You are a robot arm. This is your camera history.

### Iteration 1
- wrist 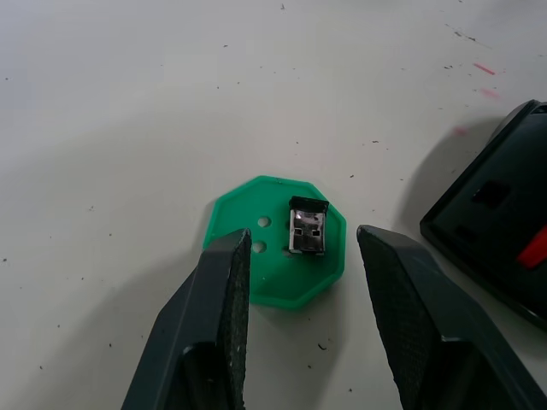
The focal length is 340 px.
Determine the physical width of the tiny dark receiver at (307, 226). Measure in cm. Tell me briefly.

About 1.2 centimetres, judging by the image.


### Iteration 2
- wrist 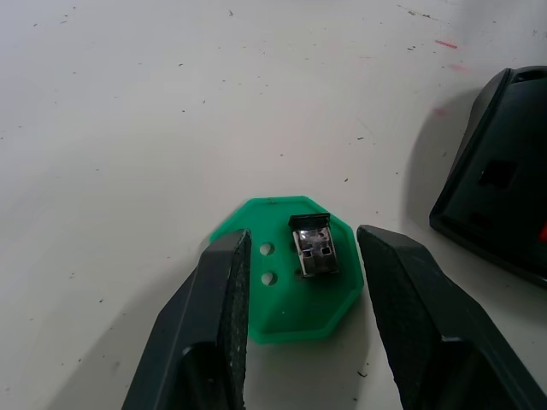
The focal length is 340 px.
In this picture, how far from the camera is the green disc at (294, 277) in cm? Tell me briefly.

10.2 centimetres.

